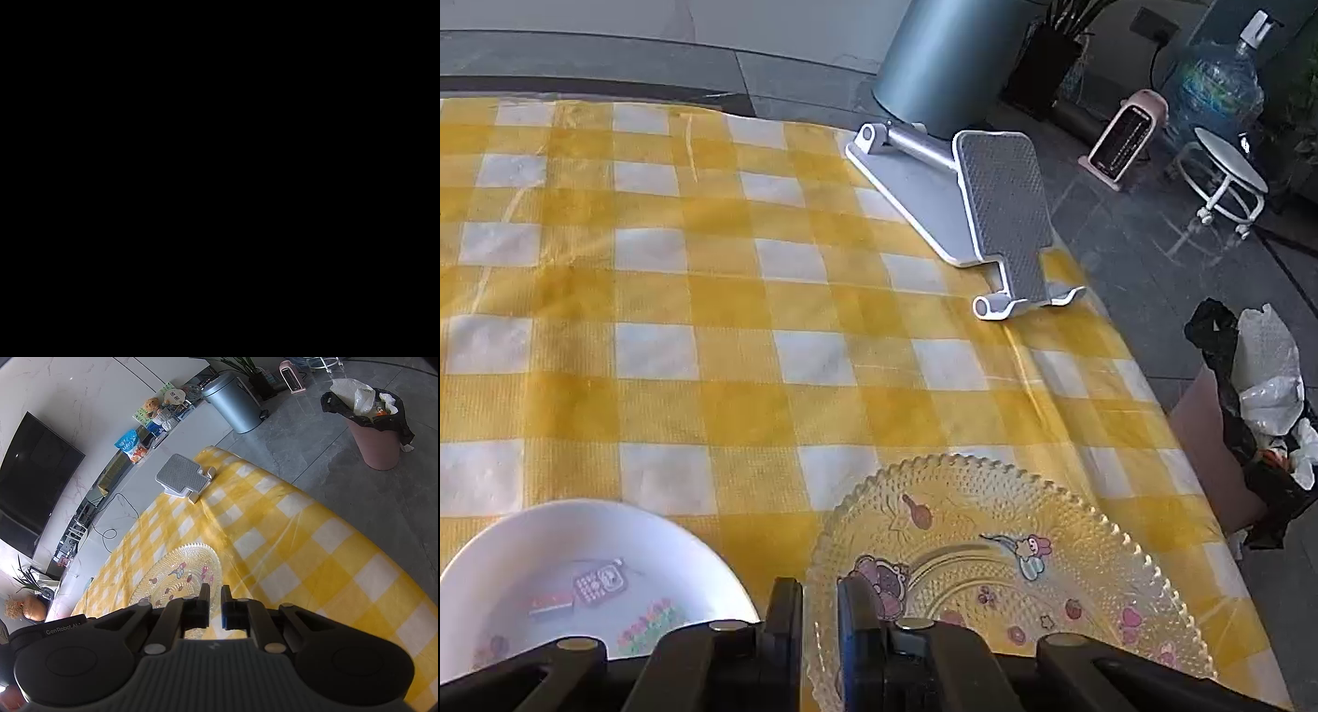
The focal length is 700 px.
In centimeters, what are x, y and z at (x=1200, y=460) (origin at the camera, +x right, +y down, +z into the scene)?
(37.4, 11.1, 73.9)

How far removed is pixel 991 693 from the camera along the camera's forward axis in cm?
7.9

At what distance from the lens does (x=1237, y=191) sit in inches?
66.99

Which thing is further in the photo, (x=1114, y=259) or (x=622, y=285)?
(x=1114, y=259)

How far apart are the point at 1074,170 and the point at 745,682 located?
157.4cm

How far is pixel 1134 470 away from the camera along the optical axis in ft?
1.00

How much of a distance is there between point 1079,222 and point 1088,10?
24.71 inches

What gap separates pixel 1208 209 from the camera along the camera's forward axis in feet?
5.42

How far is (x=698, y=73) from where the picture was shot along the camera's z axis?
1.19 m

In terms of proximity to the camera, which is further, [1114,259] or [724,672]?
[1114,259]

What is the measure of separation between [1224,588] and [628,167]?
0.34 m

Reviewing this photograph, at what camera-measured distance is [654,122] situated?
0.34 metres

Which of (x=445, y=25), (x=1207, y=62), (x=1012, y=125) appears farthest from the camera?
(x=1207, y=62)

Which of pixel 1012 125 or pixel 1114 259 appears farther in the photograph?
pixel 1012 125

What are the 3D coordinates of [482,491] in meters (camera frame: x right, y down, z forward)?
(-0.120, 0.039, 0.184)

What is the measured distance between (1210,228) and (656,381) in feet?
5.86

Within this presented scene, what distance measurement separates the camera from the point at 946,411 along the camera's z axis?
281 mm

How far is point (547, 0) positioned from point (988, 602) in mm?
1317

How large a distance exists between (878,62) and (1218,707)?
1495mm

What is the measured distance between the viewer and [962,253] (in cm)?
34.6

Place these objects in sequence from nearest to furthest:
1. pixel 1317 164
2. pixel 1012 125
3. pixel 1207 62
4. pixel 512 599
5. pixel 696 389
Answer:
pixel 512 599
pixel 696 389
pixel 1012 125
pixel 1207 62
pixel 1317 164

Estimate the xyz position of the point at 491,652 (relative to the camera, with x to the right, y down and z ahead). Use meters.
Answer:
(-0.103, 0.077, 0.152)

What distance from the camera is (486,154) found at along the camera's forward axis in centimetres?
28.2
